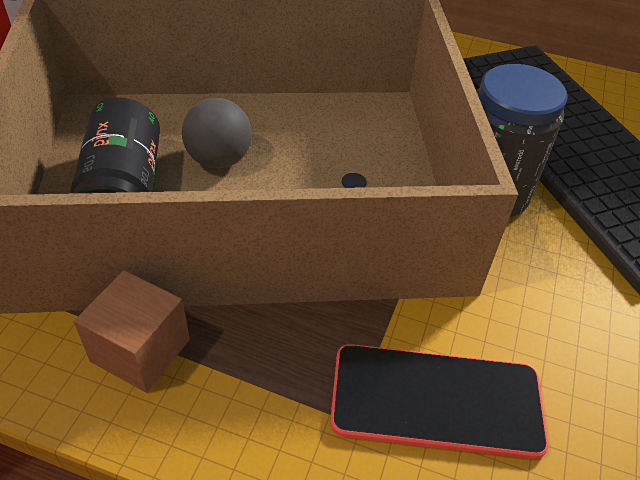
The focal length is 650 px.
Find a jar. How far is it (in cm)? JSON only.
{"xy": [118, 149], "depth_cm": 55.1}
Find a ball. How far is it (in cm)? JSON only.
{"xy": [216, 133], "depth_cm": 58.9}
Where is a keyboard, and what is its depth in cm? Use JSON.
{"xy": [587, 164], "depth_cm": 64.8}
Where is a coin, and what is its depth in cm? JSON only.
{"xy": [353, 180], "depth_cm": 63.2}
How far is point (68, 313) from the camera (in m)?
0.52
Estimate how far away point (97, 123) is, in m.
0.58
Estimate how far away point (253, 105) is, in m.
0.71
